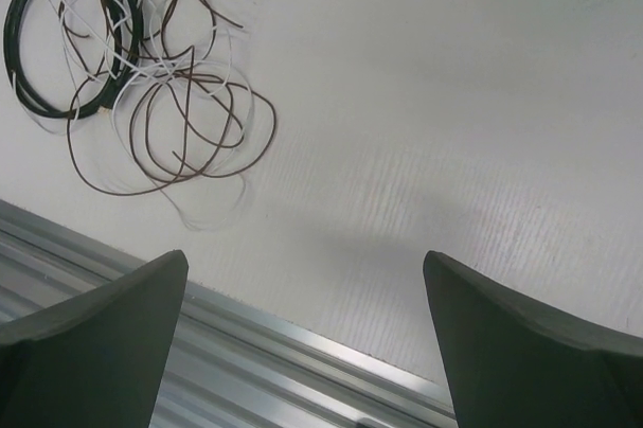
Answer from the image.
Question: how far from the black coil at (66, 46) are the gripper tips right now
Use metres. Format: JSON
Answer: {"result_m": 0.350}

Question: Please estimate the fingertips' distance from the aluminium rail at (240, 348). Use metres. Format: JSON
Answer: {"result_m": 0.203}

